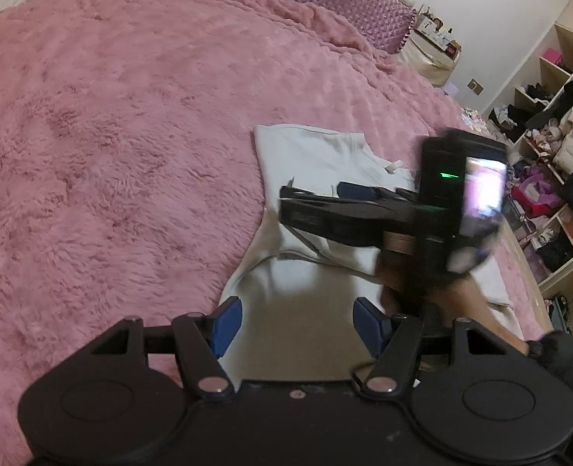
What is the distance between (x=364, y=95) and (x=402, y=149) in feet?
1.002

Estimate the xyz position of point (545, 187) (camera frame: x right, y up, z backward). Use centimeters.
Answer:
(186.5, 33.3, -146.8)

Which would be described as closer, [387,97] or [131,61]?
[131,61]

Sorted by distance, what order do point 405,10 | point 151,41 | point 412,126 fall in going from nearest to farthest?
point 151,41
point 412,126
point 405,10

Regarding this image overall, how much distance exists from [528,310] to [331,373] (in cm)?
49.4

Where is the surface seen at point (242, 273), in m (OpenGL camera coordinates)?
(-0.036, -0.033, -0.235)

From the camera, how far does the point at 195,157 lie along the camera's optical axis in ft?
0.970

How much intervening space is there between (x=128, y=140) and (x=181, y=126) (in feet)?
0.240

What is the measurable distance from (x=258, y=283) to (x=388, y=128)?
57.6 cm

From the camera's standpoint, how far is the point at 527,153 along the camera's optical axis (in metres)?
1.685

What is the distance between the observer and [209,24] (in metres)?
0.631

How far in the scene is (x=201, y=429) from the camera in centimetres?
4.8

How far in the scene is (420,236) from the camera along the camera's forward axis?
5.95 inches

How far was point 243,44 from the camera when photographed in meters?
0.603

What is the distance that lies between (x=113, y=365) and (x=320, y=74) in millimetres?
813

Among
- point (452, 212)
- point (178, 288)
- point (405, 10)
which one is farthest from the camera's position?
point (405, 10)

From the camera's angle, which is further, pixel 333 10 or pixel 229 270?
pixel 333 10

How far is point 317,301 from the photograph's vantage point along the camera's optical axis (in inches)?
9.95

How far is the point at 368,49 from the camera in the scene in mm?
1218

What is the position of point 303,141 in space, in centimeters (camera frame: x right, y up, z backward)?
(2.3, 13.2, -40.8)

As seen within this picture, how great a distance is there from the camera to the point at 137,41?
0.425 metres

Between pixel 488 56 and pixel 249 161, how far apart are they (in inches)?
100.51

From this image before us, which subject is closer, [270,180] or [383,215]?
[383,215]
